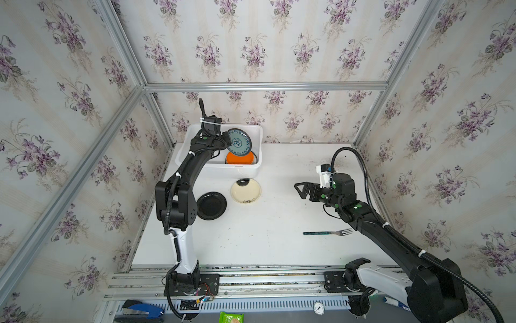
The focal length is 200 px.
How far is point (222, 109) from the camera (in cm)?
113.3
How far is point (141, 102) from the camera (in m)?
0.973
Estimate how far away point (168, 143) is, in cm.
122.2
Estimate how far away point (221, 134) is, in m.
0.848
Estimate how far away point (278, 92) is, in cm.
106.3
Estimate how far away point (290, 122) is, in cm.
119.9
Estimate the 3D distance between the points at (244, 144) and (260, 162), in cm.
13.3
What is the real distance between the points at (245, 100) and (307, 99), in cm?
34.4
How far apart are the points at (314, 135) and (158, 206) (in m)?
1.005
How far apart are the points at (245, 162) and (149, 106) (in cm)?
57.7
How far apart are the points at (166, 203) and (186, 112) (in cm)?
75.9
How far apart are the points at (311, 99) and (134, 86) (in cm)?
89.2
